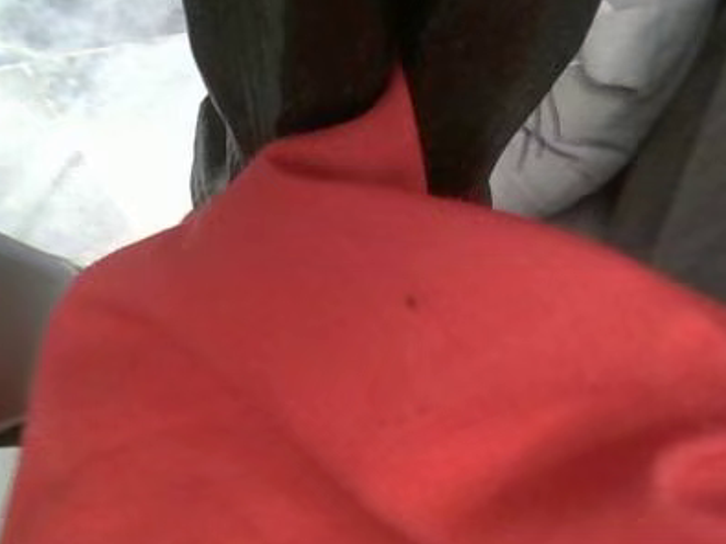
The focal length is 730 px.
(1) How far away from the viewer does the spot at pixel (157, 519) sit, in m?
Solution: 0.063 metres
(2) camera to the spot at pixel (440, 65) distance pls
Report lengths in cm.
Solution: 6.0 centimetres
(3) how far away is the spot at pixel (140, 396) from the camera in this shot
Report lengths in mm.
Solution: 65 millimetres
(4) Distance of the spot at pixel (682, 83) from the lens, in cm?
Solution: 57.6 centimetres
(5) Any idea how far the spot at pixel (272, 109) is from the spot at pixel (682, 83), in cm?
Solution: 58.7 centimetres
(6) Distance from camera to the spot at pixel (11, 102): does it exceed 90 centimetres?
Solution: No
